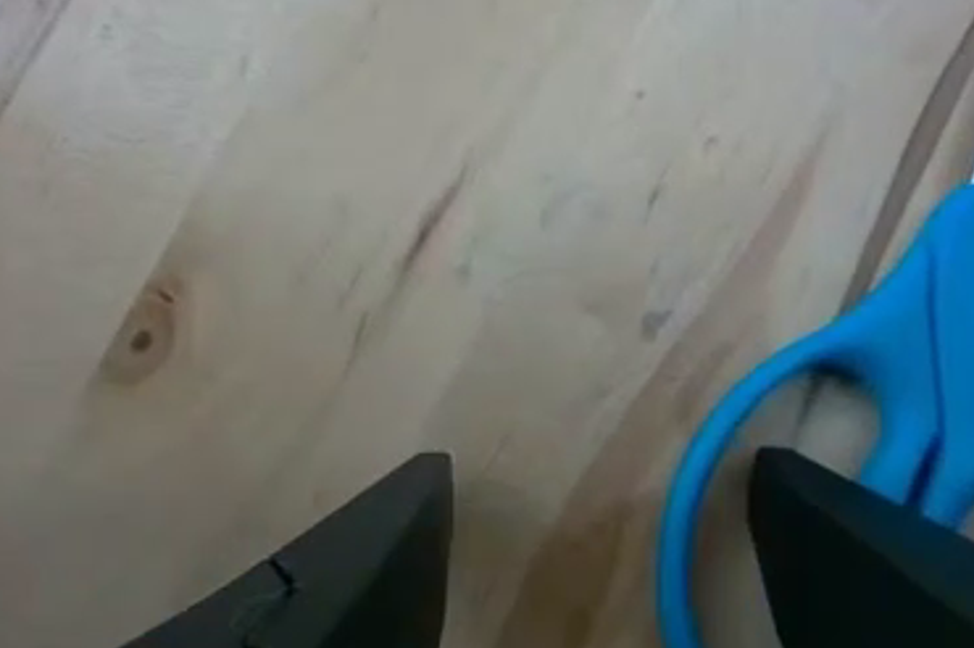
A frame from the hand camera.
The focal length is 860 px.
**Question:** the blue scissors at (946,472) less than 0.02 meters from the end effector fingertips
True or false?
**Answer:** false

